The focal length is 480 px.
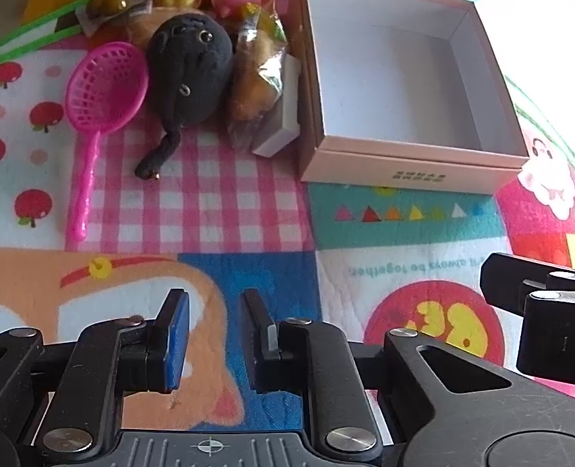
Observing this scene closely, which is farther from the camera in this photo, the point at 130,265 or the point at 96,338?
the point at 130,265

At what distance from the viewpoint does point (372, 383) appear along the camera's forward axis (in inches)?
4.00

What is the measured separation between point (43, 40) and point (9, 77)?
2.07 inches

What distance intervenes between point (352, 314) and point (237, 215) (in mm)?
120

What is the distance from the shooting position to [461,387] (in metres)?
0.089

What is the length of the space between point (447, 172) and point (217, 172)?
0.647ft

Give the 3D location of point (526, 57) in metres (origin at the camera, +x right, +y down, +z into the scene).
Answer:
(0.828, -0.558, 1.405)

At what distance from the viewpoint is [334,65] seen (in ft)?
1.492

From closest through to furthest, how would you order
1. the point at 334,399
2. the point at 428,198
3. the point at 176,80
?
1. the point at 334,399
2. the point at 176,80
3. the point at 428,198

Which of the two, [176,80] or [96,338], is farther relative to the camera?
[176,80]

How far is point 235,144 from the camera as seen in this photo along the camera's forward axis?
40.0cm

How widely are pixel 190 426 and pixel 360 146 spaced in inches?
9.35

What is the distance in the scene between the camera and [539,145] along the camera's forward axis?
0.497 metres

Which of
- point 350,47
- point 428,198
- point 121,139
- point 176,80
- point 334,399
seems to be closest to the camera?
point 334,399

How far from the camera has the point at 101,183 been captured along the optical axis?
0.359m

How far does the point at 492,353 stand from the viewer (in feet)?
1.252

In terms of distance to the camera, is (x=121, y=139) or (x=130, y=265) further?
(x=121, y=139)

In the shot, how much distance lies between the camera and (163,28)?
335mm

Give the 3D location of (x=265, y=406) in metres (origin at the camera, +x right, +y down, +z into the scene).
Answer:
(-0.013, 0.124, 0.331)

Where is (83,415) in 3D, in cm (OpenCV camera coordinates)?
(-3.0, 2.9, 6.6)

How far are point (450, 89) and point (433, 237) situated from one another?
0.176 metres

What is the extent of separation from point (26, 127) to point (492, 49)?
44.9 centimetres

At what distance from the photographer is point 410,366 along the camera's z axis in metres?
0.087
